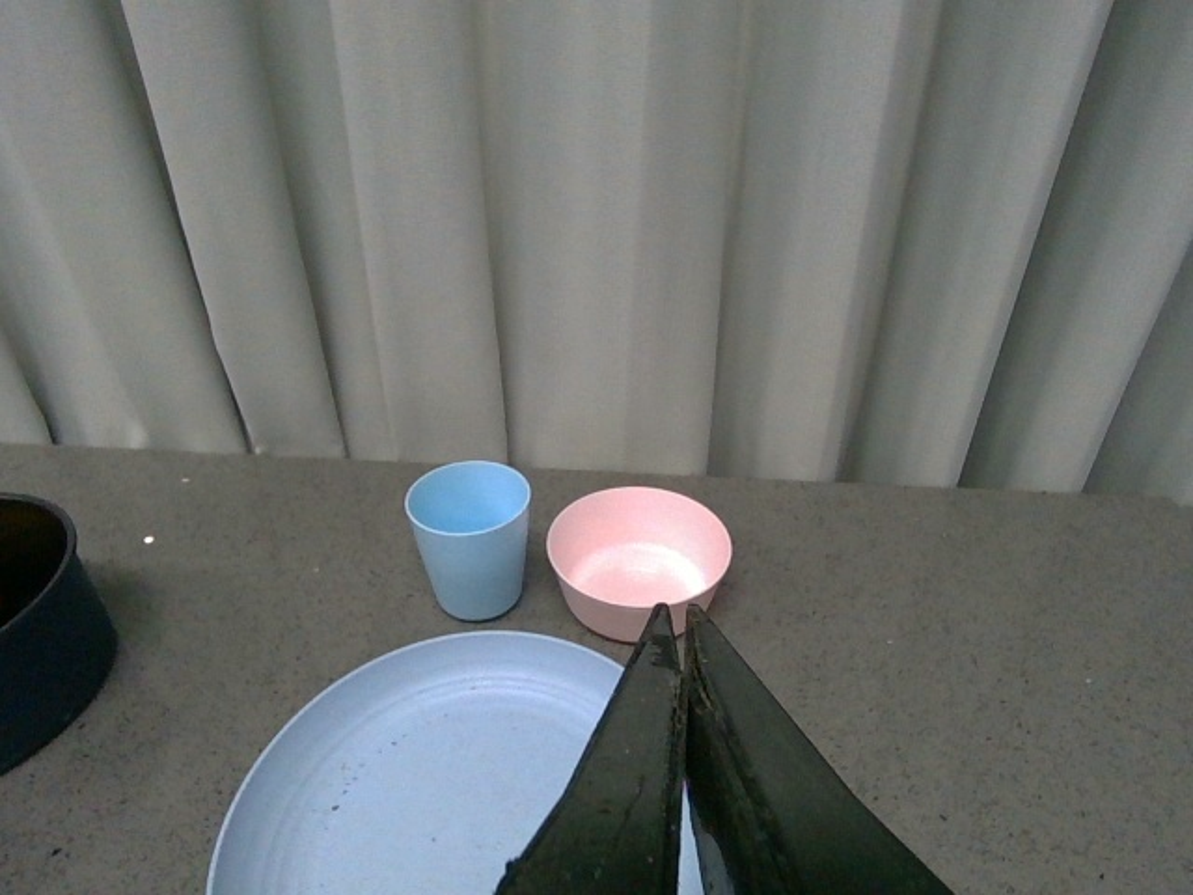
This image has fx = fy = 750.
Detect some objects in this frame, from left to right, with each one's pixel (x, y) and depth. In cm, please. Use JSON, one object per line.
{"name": "black pot", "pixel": [58, 644], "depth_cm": 39.7}
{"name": "white plate", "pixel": [429, 767], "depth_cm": 38.3}
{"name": "blue cup", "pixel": [468, 521], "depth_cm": 49.5}
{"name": "pink bowl", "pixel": [616, 554], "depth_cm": 53.0}

